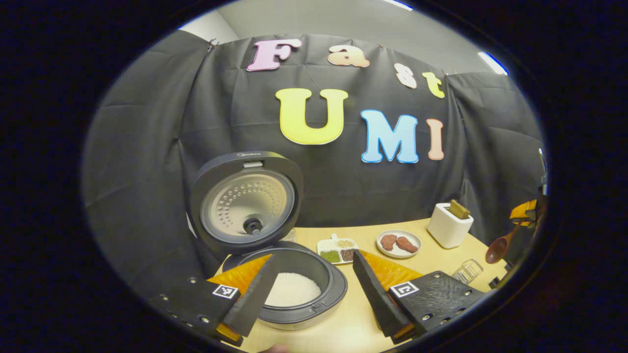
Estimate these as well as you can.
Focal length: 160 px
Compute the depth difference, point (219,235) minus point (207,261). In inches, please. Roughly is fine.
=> -18 inches.
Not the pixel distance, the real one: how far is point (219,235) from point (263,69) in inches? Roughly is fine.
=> 33 inches.
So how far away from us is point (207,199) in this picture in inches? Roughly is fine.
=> 8 inches.
